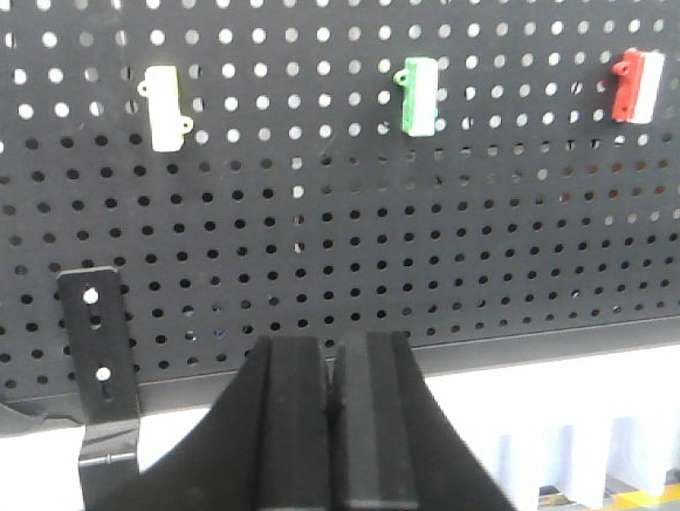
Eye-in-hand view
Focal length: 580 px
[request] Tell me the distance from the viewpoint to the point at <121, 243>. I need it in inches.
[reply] Its depth is about 11.9 in.
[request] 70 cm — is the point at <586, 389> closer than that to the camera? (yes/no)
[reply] yes
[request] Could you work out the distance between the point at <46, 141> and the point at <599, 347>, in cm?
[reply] Estimated: 35.2 cm.
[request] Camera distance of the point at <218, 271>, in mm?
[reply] 317 mm, roughly.
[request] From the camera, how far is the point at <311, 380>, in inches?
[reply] Its depth is about 3.8 in.
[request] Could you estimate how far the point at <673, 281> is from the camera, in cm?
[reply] Its depth is about 38.4 cm.
